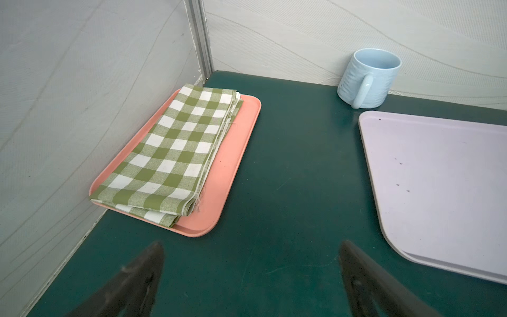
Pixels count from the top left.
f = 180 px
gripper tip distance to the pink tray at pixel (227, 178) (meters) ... 0.203
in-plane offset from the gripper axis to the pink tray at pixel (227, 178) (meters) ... 0.038 left / 0.080 down
